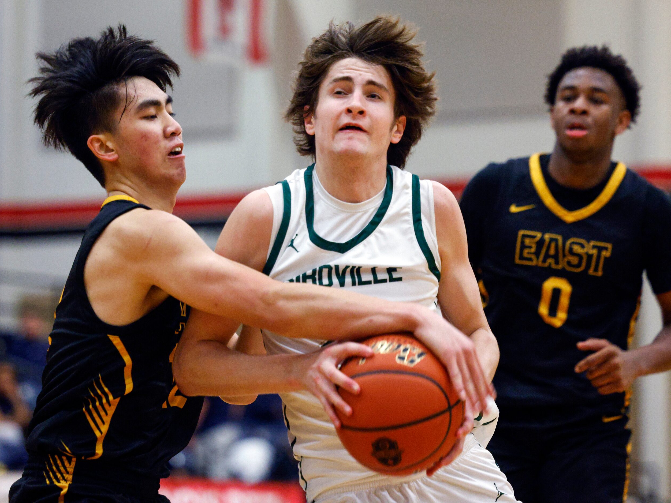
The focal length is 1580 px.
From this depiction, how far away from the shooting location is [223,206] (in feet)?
65.0

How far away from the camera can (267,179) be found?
1927cm

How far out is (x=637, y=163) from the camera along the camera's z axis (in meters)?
16.6

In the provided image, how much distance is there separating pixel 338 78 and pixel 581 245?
1.94m

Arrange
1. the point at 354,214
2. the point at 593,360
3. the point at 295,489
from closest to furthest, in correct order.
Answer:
the point at 354,214
the point at 593,360
the point at 295,489

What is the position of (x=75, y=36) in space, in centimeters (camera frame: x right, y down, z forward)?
(-345, -286, 2098)

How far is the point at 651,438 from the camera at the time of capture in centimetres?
1565

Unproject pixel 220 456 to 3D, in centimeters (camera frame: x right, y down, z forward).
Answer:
(-99, 177, 1364)

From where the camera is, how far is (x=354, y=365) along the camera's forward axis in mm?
4375

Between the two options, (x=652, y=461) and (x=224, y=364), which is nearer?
(x=224, y=364)

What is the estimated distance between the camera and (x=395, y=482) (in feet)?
16.1

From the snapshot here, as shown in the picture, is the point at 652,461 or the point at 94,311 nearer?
the point at 94,311

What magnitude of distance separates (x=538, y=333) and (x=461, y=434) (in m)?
2.34

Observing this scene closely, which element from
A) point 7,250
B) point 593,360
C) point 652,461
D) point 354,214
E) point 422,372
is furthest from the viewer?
point 7,250

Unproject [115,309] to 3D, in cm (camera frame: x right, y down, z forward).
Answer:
(-68, 18, 491)

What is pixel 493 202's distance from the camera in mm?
7118

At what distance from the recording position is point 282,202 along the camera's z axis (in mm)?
5153

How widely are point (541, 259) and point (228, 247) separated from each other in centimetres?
217

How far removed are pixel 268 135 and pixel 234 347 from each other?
45.5 ft

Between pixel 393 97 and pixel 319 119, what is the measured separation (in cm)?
36

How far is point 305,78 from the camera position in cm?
565

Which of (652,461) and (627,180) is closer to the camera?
(627,180)

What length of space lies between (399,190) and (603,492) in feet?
5.61
